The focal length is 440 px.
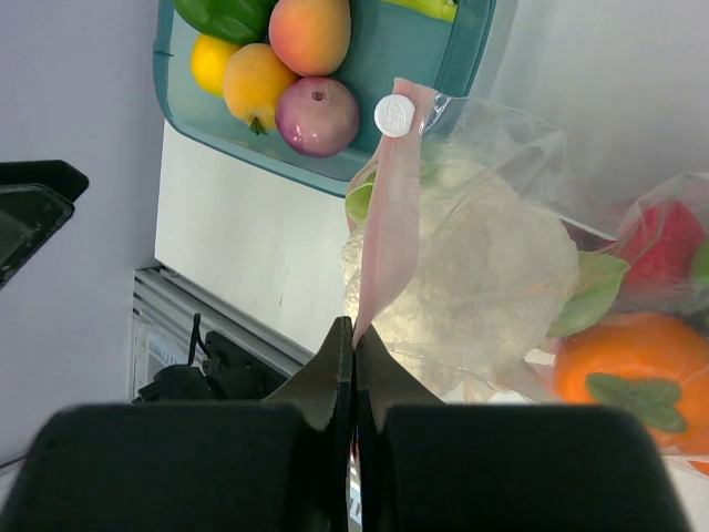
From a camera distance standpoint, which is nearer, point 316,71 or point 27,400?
point 316,71

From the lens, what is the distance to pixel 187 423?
0.033 metres

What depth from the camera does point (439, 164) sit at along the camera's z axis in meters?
0.202

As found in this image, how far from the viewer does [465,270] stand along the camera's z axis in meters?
0.201

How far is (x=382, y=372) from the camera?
0.095 metres

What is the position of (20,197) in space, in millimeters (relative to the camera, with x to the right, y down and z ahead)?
(-119, -26, 150)

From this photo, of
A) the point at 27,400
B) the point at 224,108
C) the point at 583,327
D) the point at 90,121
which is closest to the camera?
the point at 583,327

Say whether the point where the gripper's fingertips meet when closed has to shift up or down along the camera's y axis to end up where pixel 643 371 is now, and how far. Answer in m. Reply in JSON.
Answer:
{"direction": "down", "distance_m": 0.035}

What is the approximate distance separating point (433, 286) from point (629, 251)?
0.169 meters

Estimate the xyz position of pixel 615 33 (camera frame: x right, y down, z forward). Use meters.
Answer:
(0.180, -0.166, 0.300)

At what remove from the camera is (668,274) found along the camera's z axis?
0.868 ft

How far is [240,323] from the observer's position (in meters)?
0.586

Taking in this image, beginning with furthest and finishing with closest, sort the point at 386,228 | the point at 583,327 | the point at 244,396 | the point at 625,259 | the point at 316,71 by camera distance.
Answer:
the point at 244,396, the point at 316,71, the point at 625,259, the point at 583,327, the point at 386,228

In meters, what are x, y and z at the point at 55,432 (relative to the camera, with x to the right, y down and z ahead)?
(-0.023, 0.012, 0.033)

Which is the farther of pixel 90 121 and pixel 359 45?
pixel 90 121

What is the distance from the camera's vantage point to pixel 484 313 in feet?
0.673

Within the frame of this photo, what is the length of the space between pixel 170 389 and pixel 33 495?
483 millimetres

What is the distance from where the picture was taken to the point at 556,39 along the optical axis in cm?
32.2

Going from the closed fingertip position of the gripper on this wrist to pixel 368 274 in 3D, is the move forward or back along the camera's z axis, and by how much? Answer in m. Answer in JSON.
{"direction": "back", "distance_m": 0.018}

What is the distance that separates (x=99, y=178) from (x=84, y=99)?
0.359 ft

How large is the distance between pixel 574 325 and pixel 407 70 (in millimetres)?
270

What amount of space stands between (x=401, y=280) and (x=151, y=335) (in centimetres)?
69.0

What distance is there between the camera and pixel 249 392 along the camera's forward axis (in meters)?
0.540

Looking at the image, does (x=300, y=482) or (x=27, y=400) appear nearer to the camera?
(x=300, y=482)

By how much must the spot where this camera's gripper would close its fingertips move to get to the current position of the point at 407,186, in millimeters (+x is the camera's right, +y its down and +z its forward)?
(18, -48, 0)

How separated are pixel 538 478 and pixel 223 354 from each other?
608 millimetres

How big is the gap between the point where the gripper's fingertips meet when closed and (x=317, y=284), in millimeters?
345
